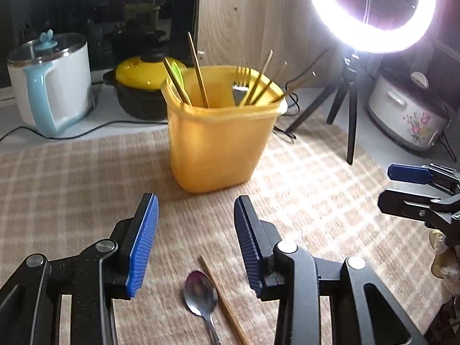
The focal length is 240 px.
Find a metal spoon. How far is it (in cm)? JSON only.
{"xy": [207, 307], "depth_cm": 20.5}
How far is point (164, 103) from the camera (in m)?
0.427
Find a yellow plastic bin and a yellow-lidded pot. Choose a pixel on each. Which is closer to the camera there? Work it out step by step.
Yellow plastic bin: at (217, 143), depth ≈ 26.4 cm
Yellow-lidded pot: at (143, 84), depth ≈ 40.4 cm
Depths: 26.4 < 40.4
Answer: yellow plastic bin
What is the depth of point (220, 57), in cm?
53.1
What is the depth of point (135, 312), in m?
0.195
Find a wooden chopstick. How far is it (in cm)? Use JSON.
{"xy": [232, 315], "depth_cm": 19.9}
